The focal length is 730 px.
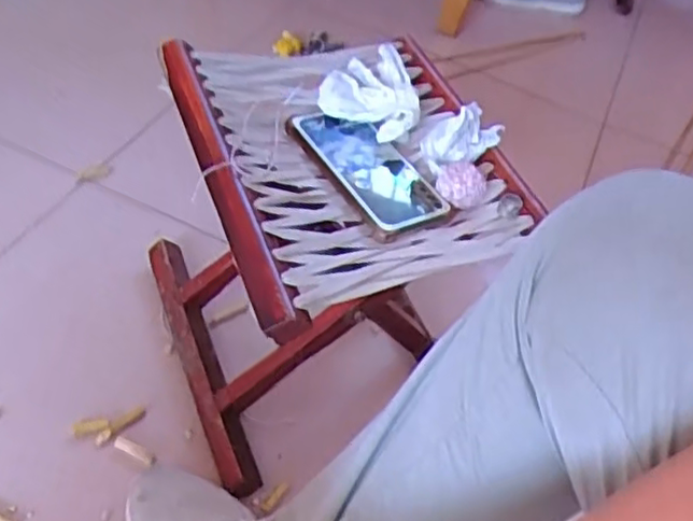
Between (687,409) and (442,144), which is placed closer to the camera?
(687,409)

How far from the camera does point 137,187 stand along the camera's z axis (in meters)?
0.958

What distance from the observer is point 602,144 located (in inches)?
49.22

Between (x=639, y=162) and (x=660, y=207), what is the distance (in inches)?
40.26

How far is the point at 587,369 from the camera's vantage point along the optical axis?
0.373m

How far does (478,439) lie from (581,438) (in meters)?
0.069

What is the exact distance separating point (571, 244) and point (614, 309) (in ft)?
0.142

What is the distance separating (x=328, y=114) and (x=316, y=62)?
0.053m

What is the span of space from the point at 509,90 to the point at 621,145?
217mm

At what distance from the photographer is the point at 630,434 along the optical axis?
1.178 ft

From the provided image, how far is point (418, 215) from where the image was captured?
596 millimetres

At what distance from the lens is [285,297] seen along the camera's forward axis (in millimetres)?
505

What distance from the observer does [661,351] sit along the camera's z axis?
1.150 ft

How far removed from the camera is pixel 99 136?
1046mm

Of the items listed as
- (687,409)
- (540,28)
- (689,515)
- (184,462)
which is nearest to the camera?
(689,515)

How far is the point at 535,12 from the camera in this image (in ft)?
5.385

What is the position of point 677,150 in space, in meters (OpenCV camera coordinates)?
(0.588, -0.196, 1.301)

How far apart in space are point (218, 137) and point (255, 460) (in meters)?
0.342

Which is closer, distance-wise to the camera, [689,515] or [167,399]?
[689,515]

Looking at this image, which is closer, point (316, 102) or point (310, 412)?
point (316, 102)

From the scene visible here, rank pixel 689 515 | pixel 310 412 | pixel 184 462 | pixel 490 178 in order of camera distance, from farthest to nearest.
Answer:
pixel 310 412 > pixel 184 462 > pixel 490 178 > pixel 689 515

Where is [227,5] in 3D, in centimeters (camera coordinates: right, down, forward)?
(-21.7, -46.5, 133.7)

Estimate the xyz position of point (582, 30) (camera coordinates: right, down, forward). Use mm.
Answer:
(501, -487, 1552)
